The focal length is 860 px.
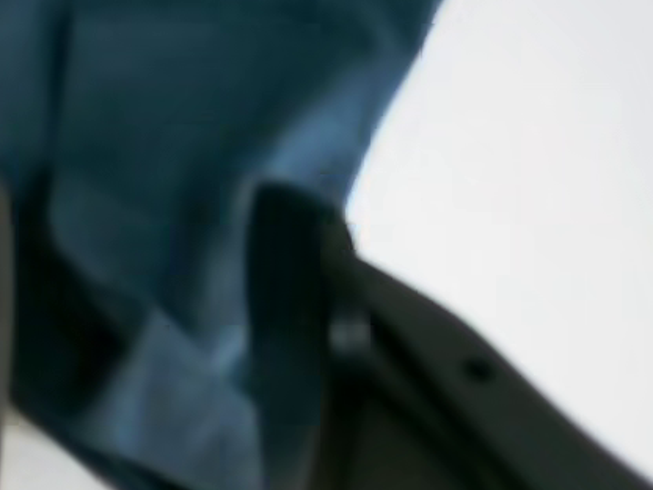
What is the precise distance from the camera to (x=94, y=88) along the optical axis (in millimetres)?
185

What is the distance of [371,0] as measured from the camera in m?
0.215

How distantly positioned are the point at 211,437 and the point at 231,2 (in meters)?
0.101

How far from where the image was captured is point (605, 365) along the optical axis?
221mm

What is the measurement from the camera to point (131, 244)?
6.99 inches

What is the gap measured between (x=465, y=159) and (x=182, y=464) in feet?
0.335

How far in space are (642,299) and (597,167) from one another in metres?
0.034

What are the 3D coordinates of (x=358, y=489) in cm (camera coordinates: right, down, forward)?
(0.3, 2.5, 9.0)

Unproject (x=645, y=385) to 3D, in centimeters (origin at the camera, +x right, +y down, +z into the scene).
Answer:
(7.2, 3.4, 22.4)

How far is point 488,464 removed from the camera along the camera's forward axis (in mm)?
72

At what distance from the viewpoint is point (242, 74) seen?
0.198m

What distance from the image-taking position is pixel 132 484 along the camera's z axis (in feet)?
0.558

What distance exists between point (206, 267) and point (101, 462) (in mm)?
46

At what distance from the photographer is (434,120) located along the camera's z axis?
0.220m

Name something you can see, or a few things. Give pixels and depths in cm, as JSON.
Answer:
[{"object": "t-shirt", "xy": [182, 35], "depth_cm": 19.6}]
